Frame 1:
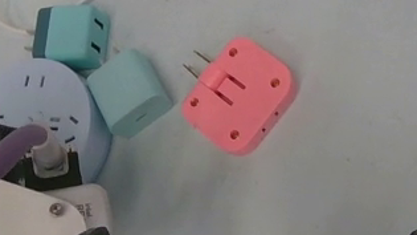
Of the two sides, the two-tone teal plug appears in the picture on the left.
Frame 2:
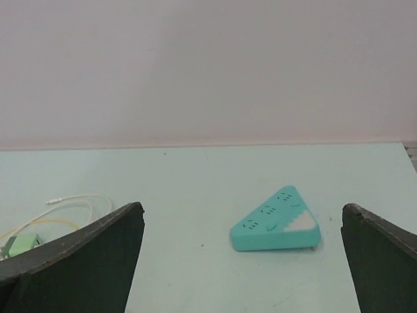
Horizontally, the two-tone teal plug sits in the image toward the right.
